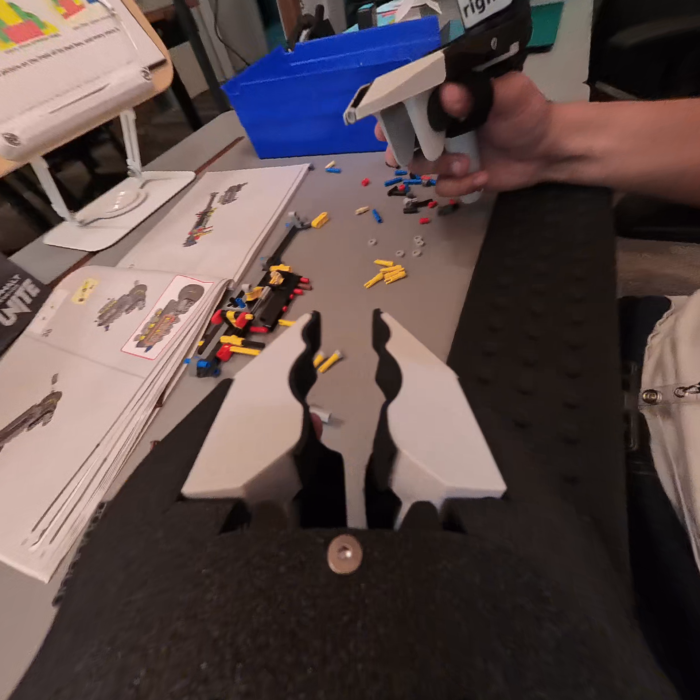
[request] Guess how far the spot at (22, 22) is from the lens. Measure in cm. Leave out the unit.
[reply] 32.1
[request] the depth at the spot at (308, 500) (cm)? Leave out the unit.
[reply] 18.3
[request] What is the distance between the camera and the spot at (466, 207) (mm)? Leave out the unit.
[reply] 327
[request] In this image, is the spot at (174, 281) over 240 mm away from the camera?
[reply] Yep
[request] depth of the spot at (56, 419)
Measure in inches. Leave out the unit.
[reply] 9.9
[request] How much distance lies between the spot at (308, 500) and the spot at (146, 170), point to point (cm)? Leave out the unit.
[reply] 71.1
